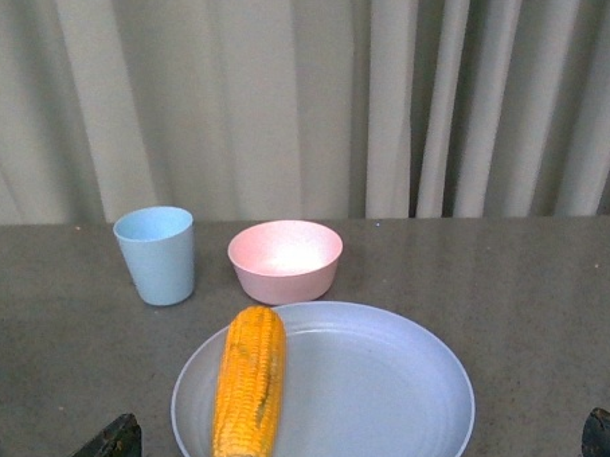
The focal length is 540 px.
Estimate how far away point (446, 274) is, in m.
0.594
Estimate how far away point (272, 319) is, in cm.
44.5
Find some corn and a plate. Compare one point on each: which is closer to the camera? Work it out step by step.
Corn: at (250, 393), depth ≈ 37.2 cm
Plate: at (384, 406), depth ≈ 41.7 cm
Depths: 37.2 < 41.7
Closer to the camera: corn
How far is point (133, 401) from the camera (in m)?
0.433
